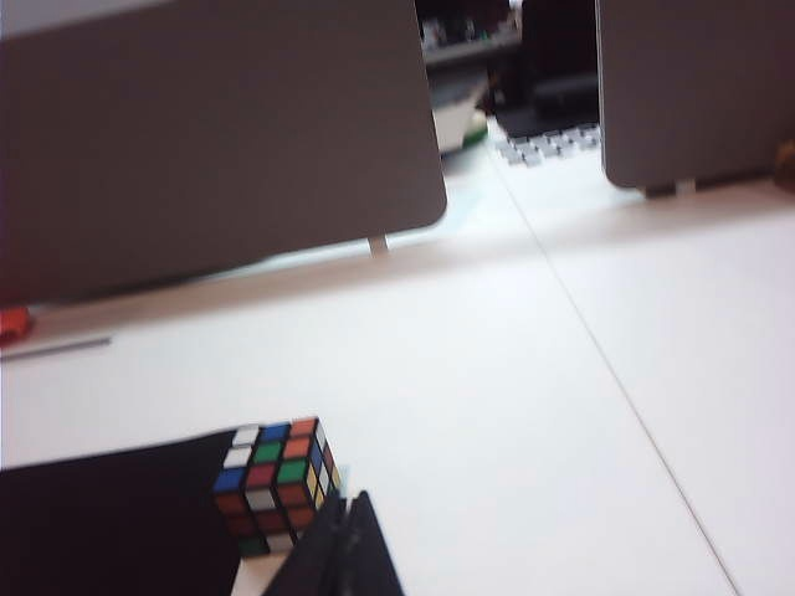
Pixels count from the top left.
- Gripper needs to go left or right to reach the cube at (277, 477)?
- Left.
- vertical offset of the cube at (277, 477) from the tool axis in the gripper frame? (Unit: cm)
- Down by 17.9 cm.
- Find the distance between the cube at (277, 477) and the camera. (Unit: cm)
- 32.8 cm.
